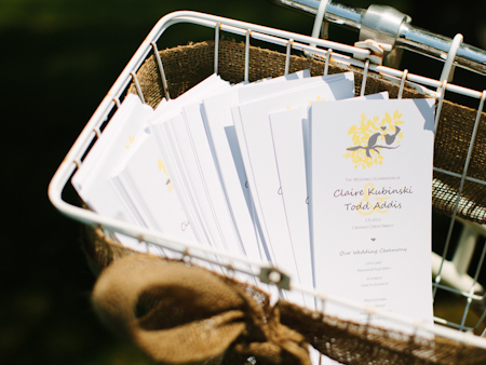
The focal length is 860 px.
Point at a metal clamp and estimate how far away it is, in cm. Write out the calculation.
Position in the image: (385, 30)
Opposite edges: (375, 4), (397, 66)
Apparent size = √((397 − 375)² + (66 − 4)²) = 66 px
Physical size ≈ 5.2 cm
Distance from the camera = focal length × physical size ÷ apparent size = 860 × 5.2 ÷ 66 = 67.8 cm
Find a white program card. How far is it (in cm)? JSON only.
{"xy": [373, 229], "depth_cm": 67.0}
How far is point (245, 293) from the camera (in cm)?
54.9
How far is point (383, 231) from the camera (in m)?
0.672
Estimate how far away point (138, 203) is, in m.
0.609
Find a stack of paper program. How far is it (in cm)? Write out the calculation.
Position in the image: (286, 194)
Opposite edges: (118, 110), (429, 269)
Apparent size = √((429 − 118)² + (269 − 110)²) = 349 px
Physical size ≈ 27.1 cm
Distance from the camera = focal length × physical size ÷ apparent size = 860 × 27.1 ÷ 349 = 66.8 cm
